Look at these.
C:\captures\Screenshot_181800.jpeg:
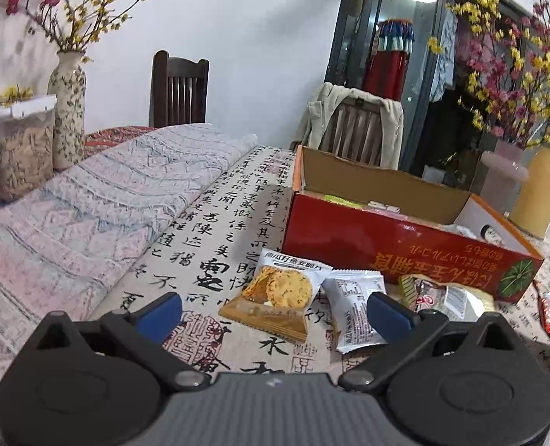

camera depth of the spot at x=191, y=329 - 182 mm
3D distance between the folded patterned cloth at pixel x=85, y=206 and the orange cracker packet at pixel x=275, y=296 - 240 mm
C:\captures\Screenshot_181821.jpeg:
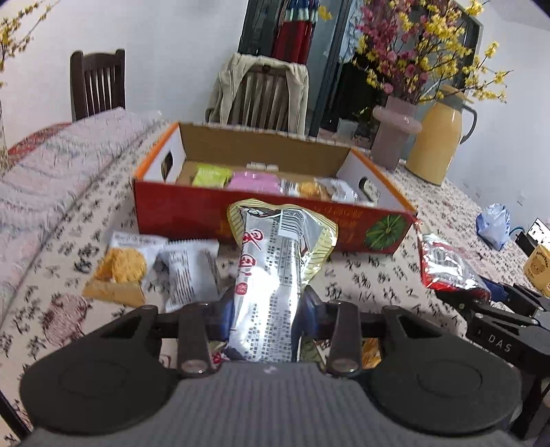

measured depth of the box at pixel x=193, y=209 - 240 mm
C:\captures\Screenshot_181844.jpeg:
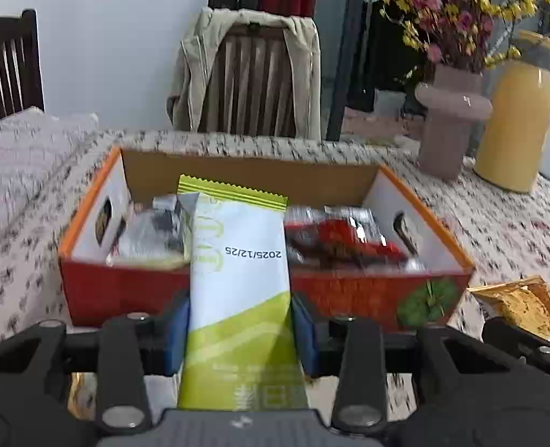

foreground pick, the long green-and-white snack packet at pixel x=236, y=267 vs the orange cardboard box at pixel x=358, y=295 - The long green-and-white snack packet
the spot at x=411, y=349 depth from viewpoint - 98 mm
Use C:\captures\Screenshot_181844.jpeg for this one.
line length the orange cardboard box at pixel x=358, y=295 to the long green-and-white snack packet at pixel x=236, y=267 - 167 mm
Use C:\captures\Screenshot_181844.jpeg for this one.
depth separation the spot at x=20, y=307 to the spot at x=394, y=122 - 3298 mm
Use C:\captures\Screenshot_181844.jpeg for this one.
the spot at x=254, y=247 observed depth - 164 mm
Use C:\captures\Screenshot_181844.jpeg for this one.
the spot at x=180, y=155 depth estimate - 456 mm
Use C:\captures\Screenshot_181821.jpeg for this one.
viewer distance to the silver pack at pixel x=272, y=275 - 140 mm
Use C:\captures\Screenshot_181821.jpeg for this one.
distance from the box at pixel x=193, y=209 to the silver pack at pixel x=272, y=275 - 133 mm
